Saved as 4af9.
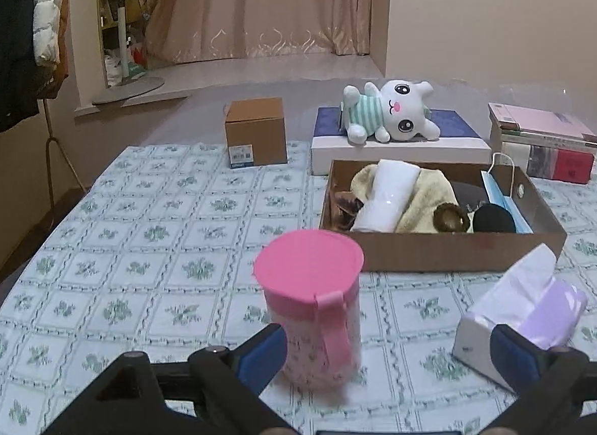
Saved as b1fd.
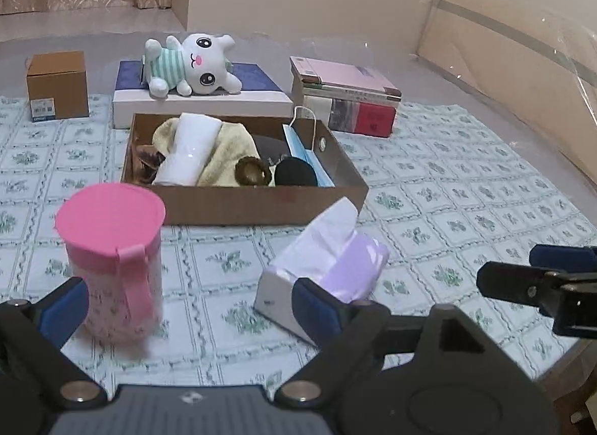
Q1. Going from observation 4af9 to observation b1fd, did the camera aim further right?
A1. yes

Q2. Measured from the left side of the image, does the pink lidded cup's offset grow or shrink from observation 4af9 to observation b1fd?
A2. shrink

